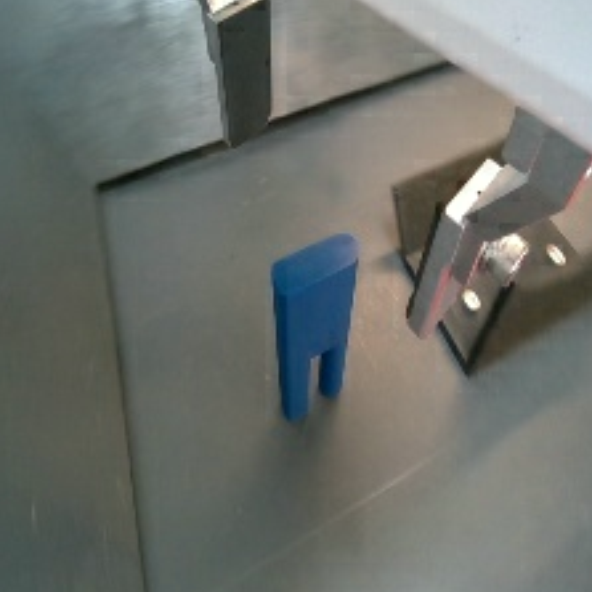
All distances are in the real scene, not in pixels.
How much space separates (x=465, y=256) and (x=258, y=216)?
24.4cm

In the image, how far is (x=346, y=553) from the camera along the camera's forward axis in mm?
222

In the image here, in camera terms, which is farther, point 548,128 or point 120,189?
point 120,189

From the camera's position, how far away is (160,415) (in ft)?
0.848

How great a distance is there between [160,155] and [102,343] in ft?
0.463

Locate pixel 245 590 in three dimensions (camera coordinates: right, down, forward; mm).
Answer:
(-26, 114, 215)

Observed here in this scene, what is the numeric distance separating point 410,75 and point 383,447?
0.947 ft

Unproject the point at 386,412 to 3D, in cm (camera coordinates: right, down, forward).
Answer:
(5.6, 5.4, 25.7)

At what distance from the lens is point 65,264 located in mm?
273

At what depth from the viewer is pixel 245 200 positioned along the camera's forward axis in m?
0.340

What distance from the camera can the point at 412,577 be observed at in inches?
8.53

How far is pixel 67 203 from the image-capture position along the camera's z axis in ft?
0.997

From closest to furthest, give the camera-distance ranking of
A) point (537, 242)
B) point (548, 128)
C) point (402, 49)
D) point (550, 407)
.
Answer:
point (548, 128)
point (550, 407)
point (537, 242)
point (402, 49)

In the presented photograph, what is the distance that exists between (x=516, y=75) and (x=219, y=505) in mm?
218

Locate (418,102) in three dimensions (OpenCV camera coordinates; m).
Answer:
(0.118, -0.140, 0.396)

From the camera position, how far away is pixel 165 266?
12.22 inches

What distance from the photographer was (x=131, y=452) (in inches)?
9.78

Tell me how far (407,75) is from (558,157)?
36.0cm

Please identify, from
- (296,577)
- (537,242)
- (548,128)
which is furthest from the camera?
(537,242)

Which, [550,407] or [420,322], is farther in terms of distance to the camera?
[550,407]

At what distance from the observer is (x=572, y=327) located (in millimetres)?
283

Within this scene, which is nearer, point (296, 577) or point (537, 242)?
point (296, 577)

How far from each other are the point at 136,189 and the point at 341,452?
23.3cm
